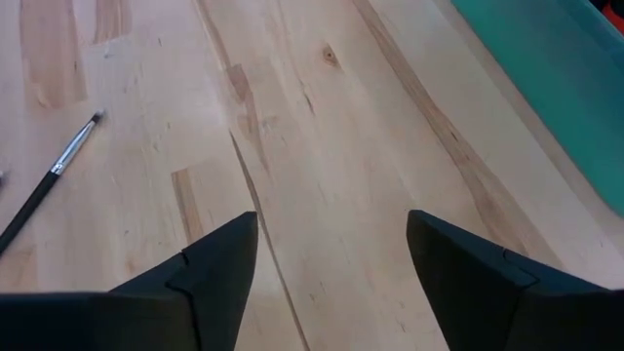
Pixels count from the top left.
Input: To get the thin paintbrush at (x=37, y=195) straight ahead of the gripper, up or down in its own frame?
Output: Go down.
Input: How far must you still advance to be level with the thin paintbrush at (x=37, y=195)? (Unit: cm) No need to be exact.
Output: That'd be 8 centimetres.
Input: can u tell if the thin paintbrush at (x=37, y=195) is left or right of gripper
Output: Left, that's it.
